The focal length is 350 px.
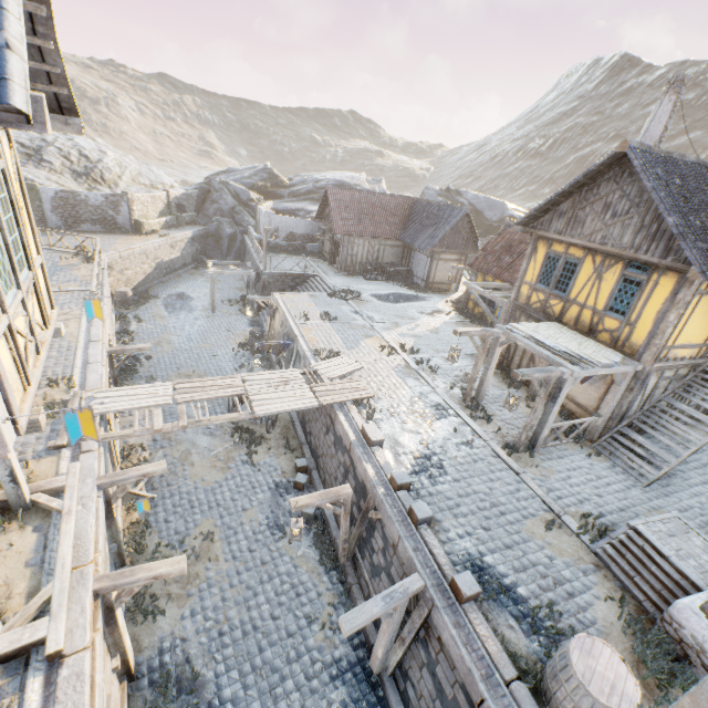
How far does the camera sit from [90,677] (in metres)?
5.08

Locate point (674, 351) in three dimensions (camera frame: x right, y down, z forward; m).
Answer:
(10.06, -0.09, 11.12)

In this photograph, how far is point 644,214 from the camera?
1050cm

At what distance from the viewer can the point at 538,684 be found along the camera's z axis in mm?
5805

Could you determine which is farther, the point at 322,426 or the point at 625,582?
the point at 322,426

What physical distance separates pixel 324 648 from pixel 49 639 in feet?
19.2

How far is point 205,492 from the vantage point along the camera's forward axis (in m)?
12.1

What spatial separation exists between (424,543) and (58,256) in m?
26.6

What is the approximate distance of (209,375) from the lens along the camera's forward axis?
18.5 metres

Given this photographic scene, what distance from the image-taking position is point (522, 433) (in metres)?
10.8

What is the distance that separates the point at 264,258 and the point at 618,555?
23.7 m

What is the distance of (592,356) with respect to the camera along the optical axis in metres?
10.7

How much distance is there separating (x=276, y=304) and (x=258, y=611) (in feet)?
49.3

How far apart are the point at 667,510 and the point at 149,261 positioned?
108ft

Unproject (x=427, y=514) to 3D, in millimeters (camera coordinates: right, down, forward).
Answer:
(1663, 3638, 8000)

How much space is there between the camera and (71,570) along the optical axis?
6.23 m

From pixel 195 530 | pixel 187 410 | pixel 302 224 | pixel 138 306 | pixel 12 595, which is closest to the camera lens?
pixel 12 595

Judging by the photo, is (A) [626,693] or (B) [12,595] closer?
(A) [626,693]

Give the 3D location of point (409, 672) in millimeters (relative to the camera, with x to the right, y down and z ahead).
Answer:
(1182, 6728, 7488)

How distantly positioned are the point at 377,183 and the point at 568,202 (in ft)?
122

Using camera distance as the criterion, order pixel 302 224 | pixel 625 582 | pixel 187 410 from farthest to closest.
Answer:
pixel 302 224, pixel 187 410, pixel 625 582

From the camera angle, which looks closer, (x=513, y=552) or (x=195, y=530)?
(x=513, y=552)

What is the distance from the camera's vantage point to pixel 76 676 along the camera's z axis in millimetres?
5023
